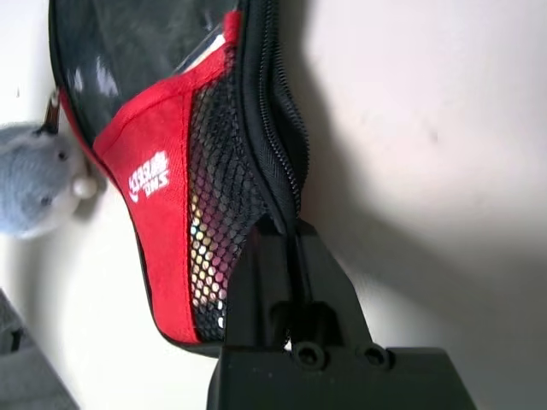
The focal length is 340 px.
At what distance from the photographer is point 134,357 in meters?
0.257

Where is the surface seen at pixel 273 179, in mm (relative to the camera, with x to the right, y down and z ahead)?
(1, -9, 121)

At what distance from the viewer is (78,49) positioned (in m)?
0.242

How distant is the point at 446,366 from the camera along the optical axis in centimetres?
6.4

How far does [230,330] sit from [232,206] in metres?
0.065

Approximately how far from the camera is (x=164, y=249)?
0.174 m

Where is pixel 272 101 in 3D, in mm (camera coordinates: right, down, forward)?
(1, -40, 131)

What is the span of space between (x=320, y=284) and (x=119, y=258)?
0.733ft

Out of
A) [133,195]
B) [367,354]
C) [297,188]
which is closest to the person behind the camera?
[367,354]

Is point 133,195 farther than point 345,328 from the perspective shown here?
Yes

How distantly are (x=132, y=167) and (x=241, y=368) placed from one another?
14.9cm

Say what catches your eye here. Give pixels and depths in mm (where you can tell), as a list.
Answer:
- black mesh pocket (218,231)
- zipper (278,163): 122 mm

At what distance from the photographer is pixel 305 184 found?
15.5 centimetres

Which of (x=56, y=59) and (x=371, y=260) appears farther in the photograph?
(x=56, y=59)

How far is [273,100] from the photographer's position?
0.429 feet

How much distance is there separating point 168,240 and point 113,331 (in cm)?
15.9

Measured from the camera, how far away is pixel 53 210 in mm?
249

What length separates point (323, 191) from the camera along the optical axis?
0.491ft
